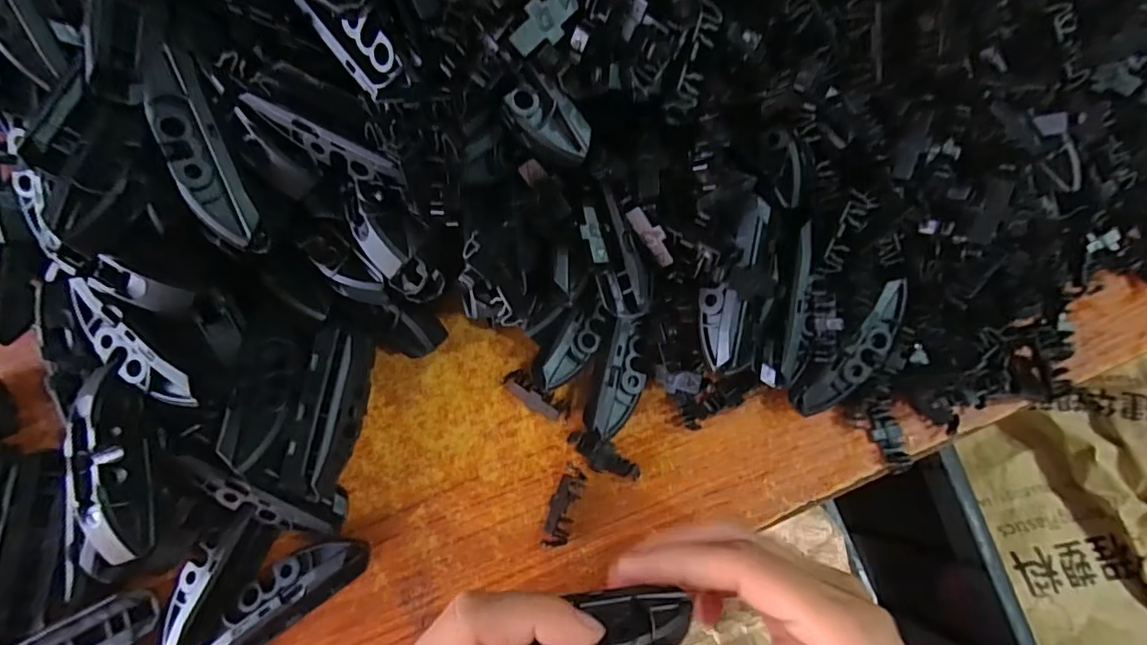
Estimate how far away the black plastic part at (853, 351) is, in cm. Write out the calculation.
Edges: (907, 282), (794, 407)
True span ~ 7.4 cm
Span in the image = sqrt((907 - 794)**2 + (407 - 282)**2) = 169 px
Focal length ~ 550 px
Distance from the camera = focal length * true span / span in the image = 550 * 7.4 / 169 = 24.1 cm
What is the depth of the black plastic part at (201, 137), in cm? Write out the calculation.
Edges: (153, 50), (239, 248)
True span ~ 7.7 cm
Span in the image = sqrt((239 - 153)**2 + (248 - 50)**2) = 216 px
Distance from the camera = focal length * true span / span in the image = 550 * 7.7 / 216 = 19.6 cm
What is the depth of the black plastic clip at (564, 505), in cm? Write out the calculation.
Edges: (575, 466), (551, 547)
True span ~ 3.8 cm
Span in the image = sqrt((575 - 551)**2 + (547 - 466)**2) = 84 px
Distance from the camera = focal length * true span / span in the image = 550 * 3.8 / 84 = 24.9 cm
